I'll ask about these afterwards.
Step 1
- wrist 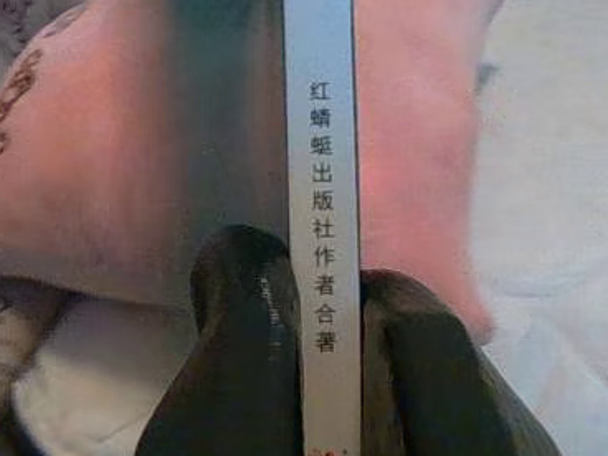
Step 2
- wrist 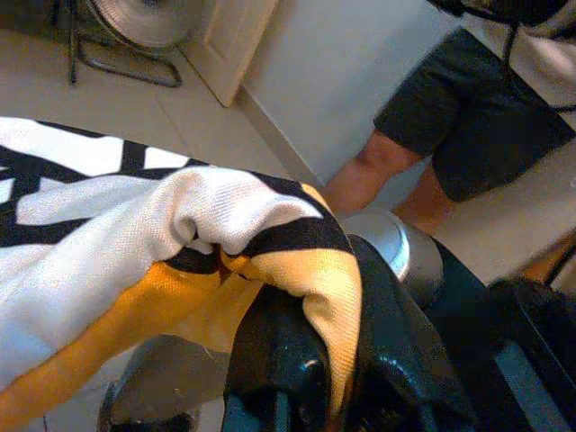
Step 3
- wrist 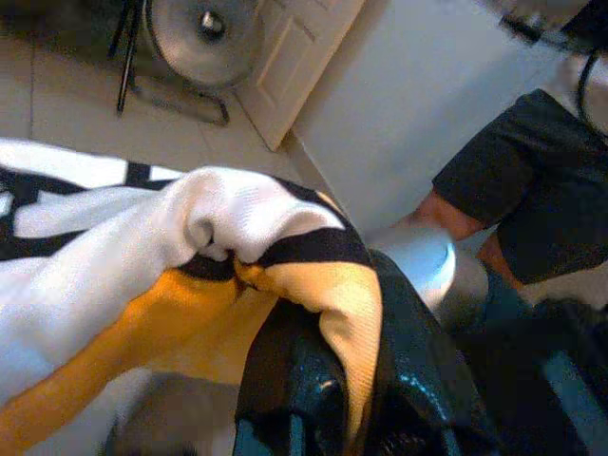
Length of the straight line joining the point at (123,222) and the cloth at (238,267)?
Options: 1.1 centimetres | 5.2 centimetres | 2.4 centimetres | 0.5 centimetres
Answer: 2.4 centimetres
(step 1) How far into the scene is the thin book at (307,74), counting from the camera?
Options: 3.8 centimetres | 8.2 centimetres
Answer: 8.2 centimetres
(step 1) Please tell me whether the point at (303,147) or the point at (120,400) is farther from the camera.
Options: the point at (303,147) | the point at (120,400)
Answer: the point at (120,400)
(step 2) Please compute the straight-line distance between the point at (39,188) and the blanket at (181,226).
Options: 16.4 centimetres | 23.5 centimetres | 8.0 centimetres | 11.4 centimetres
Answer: 8.0 centimetres
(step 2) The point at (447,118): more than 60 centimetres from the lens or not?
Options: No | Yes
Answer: Yes
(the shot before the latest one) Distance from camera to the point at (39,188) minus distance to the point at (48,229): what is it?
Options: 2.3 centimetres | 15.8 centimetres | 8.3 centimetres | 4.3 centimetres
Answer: 2.3 centimetres
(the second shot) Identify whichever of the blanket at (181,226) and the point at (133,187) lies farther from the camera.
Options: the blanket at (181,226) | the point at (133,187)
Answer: the point at (133,187)
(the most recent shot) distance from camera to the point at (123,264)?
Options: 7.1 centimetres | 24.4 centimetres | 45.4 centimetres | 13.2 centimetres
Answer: 7.1 centimetres
